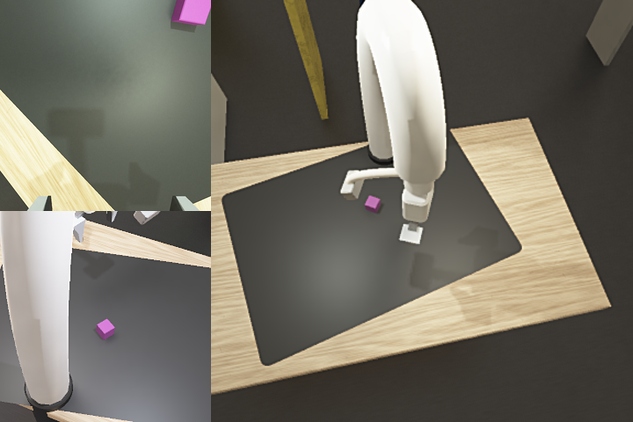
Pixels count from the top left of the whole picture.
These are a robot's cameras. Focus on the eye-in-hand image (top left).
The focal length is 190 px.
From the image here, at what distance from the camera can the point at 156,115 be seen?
0.897ft

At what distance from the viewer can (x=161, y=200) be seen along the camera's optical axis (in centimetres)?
33.6

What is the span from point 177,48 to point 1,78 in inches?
9.24

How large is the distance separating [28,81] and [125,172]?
0.675 feet

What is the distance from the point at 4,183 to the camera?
141.6 centimetres

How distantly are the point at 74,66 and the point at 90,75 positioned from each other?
2.4 cm

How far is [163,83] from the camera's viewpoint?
25.6 centimetres

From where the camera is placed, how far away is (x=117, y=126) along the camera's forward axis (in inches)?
11.02

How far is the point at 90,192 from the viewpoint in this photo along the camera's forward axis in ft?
1.078

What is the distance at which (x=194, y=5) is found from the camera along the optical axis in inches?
7.75

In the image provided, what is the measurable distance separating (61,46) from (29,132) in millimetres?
140

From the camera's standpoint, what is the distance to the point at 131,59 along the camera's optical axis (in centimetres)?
24.3

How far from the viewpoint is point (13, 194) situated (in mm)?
1460

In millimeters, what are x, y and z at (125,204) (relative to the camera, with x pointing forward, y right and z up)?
(339, 36, -176)

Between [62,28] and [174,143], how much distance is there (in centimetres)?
22.8

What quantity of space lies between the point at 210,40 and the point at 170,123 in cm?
11.7

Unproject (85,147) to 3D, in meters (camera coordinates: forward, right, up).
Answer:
(0.293, -0.031, -0.066)

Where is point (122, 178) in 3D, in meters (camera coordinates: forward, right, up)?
(0.317, 0.029, -0.121)
